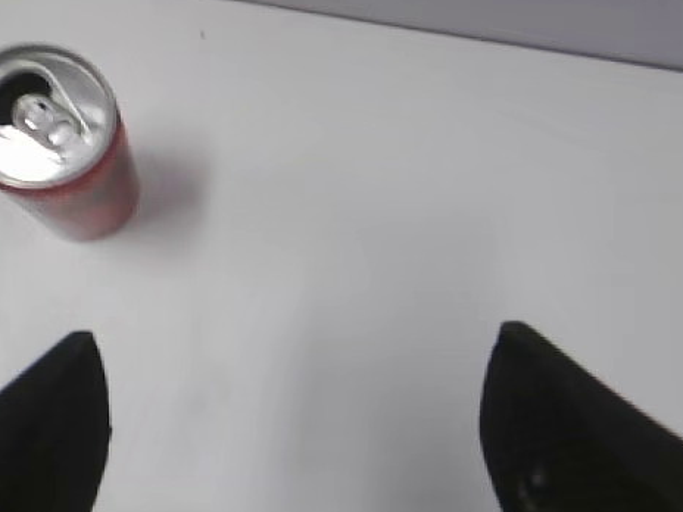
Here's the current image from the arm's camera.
1. distance from point 155,492 to point 455,425, in centimetres? Round it. Format: JSON
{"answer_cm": 17}
2. Point 368,440 and point 536,256: distance, in centimetres? Round it. Format: JSON
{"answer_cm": 14}
3. Find the distance between point 536,256 and the camera. In centimetres, please. Round it. Format: JSON
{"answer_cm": 43}
4. Point 155,492 — depth, in centimetres? Round it. Format: JSON
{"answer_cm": 38}
5. Find the distance between point 549,165 and the camera. In centimetres, please. Round it. Format: JSON
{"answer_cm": 44}
6. Distance of point 295,399 from the lens, in centimetres? Round it. Format: JSON
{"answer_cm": 39}
7. How far off is point 111,41 from whoever took this picture, in centimetres? Round it. Format: JSON
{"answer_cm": 40}
